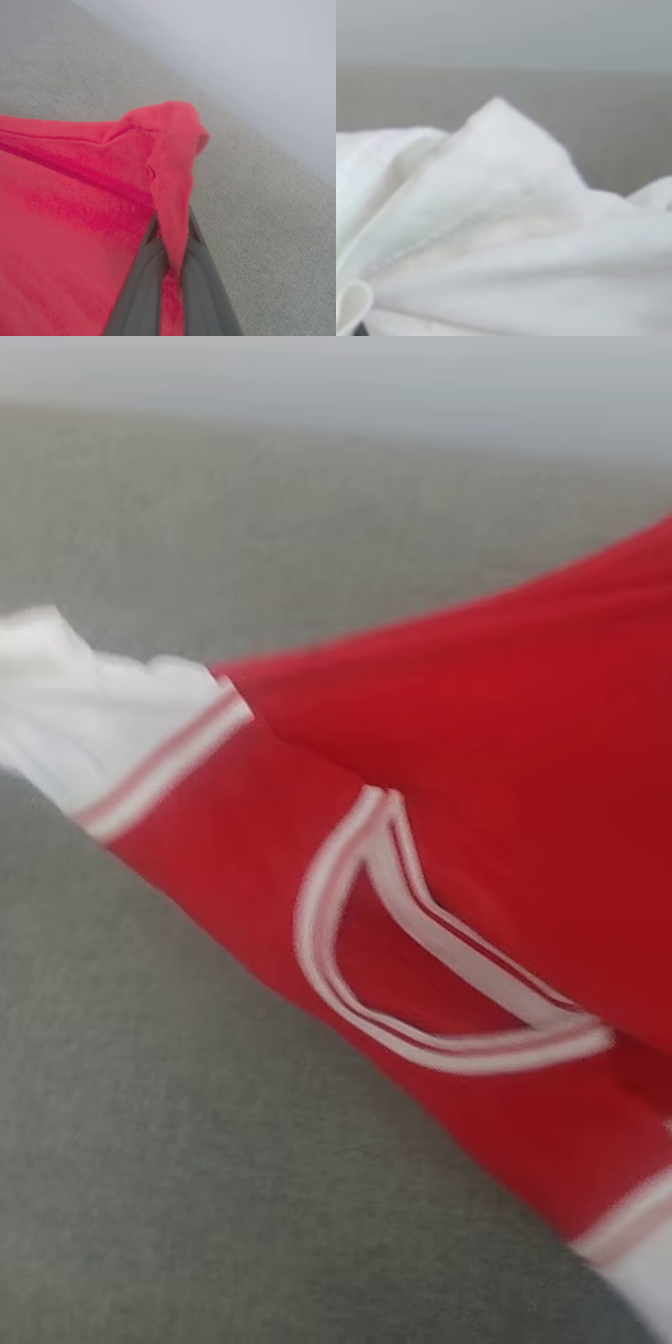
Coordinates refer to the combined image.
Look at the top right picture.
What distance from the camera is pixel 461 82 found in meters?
0.42

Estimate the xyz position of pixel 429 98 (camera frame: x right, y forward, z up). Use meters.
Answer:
(-0.054, 0.391, 0.052)

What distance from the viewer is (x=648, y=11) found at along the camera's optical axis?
1.973ft

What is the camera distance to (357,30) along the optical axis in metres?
0.50

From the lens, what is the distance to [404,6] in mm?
501

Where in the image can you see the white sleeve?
(493, 291)

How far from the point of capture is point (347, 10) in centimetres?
48.1

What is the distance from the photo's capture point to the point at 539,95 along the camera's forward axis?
0.44 meters

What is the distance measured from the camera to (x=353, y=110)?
355 mm

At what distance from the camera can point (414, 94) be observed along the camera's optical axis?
15.35 inches
